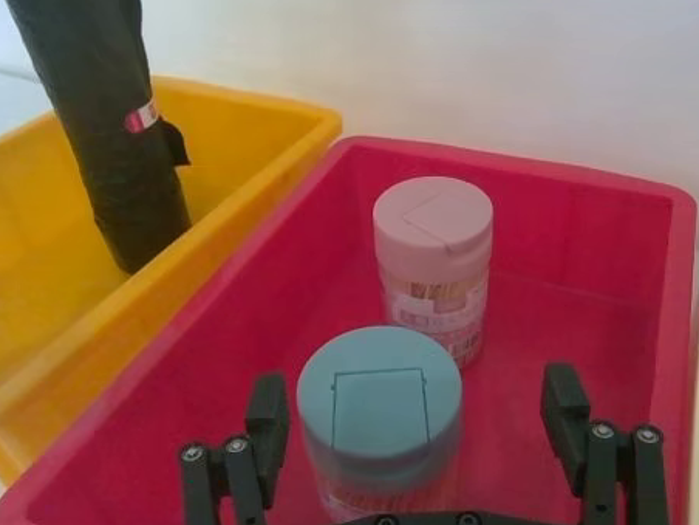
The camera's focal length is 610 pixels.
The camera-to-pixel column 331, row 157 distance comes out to 316 millimetres.
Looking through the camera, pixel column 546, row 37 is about 326 millimetres away.
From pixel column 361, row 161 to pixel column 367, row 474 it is 193 millimetres.
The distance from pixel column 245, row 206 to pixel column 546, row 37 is 189 millimetres.
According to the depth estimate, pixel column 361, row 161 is 326 millimetres from the camera.
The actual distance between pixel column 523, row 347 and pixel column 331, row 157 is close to 137 millimetres.
